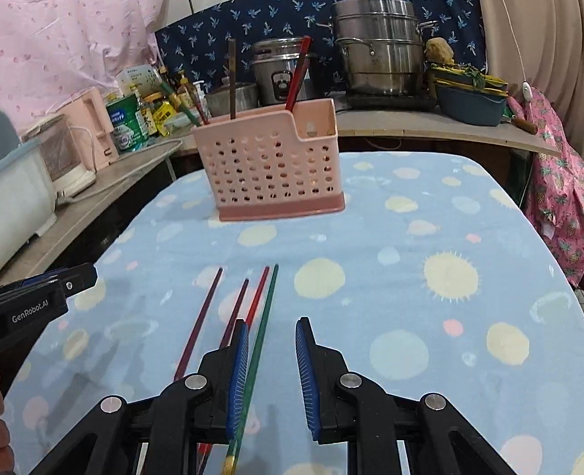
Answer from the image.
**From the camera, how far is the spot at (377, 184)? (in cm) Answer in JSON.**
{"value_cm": 43.1}

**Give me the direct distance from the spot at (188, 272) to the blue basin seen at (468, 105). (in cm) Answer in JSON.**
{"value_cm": 77.0}

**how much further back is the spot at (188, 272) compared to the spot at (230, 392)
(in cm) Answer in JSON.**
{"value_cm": 25.4}

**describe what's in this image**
A black gripper reaches over a table with four chopsticks lying on it and a pink perforated holder with more sticks behind them, with pots and kitchen items on a counter at the back.

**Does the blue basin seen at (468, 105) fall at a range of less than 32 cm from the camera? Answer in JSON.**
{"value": false}

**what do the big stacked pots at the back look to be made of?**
shiny metal, likely stainless steel

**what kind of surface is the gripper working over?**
table with a light blue polka-dot cover

